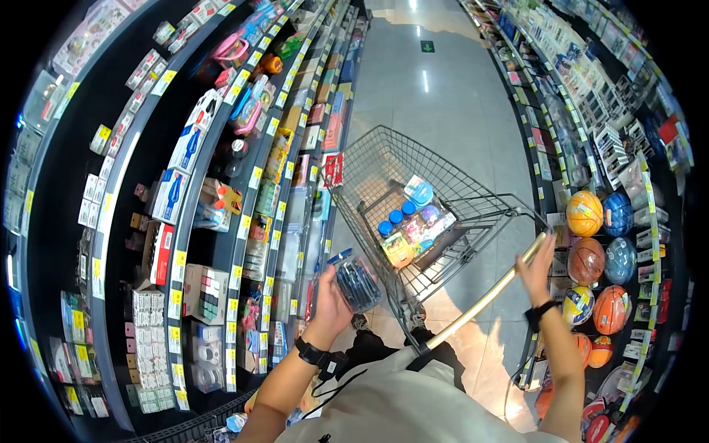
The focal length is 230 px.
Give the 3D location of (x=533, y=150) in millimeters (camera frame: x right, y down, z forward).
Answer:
(1301, -517, 1184)

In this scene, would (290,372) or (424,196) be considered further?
(424,196)

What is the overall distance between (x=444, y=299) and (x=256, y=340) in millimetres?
1064

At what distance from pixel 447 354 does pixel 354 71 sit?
6.800 feet

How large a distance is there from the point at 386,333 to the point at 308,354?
1.138 meters

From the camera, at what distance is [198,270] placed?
0.667 metres

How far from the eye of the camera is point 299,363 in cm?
36.0

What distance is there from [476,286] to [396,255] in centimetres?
69.3

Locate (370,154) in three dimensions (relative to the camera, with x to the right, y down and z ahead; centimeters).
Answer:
(9.0, -33.5, 107.4)

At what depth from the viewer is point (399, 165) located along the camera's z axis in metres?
1.121

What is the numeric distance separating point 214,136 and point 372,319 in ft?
4.261

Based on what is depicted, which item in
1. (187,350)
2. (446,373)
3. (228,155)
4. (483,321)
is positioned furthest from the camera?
(483,321)

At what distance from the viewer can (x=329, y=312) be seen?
1.313 ft

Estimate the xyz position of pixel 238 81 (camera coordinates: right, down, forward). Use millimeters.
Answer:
(-388, -485, 600)

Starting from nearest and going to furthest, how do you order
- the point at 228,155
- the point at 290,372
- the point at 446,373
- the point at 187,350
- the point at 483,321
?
the point at 290,372, the point at 446,373, the point at 187,350, the point at 228,155, the point at 483,321

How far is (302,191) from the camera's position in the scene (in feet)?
3.857

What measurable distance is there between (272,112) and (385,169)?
0.626 metres

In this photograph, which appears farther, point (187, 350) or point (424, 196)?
point (424, 196)

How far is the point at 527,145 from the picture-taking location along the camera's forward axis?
1243 millimetres

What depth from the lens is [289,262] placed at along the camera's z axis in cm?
111.9

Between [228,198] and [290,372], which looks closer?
[290,372]

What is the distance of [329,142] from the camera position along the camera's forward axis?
4.709 feet

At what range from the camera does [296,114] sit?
1025 mm
